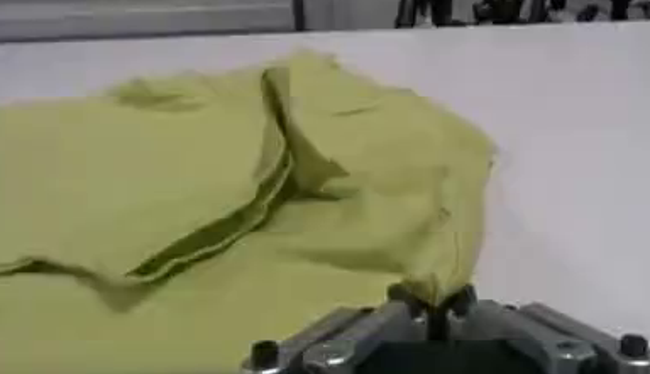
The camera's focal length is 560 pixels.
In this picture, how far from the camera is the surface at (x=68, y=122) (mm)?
I'd estimate 431 mm.
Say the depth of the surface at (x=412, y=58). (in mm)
510 mm.
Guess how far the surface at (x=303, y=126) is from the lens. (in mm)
Somewhere near 384 mm.
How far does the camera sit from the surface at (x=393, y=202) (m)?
Roughly 0.286 m.
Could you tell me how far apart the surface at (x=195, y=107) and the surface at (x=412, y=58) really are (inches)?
Roughly 7.8 in in a straight line.
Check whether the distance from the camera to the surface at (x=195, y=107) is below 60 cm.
yes
